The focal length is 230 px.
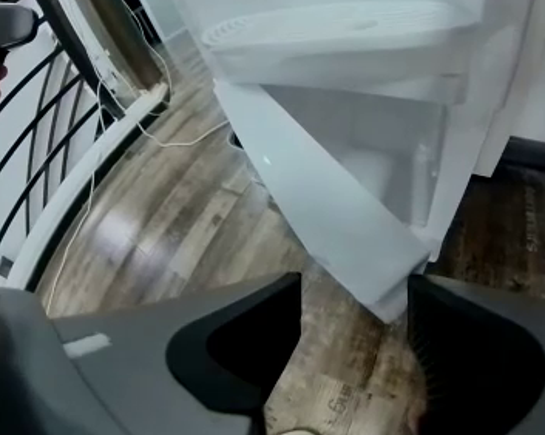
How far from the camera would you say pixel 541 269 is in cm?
27.3

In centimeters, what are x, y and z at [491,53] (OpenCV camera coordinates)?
(10.9, -8.2, 6.3)

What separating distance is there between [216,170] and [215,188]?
3.15 inches

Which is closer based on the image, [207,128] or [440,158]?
[440,158]

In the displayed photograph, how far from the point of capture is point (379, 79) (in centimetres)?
12.0

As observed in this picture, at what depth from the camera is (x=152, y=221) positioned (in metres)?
0.814

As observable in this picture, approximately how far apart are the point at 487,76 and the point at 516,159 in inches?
20.76

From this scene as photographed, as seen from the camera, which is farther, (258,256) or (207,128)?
(207,128)

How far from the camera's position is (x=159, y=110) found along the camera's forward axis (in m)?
1.241

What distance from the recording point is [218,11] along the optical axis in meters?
0.183

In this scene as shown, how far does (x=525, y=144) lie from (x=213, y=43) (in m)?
0.625

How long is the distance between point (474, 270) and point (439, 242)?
110 mm

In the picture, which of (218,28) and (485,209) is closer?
(218,28)

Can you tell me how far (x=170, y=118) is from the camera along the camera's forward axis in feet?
3.864

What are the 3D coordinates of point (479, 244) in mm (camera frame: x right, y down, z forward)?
(405, 81, 359)

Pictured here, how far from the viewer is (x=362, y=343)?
0.401 meters

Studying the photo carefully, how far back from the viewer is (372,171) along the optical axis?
0.460 meters

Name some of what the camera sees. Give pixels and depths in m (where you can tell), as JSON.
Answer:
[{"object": "black railing", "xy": [45, 130]}, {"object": "white cabinet", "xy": [392, 150], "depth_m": 0.444}, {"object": "door", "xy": [323, 205]}, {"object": "round drip tray", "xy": [332, 26], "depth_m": 0.102}]
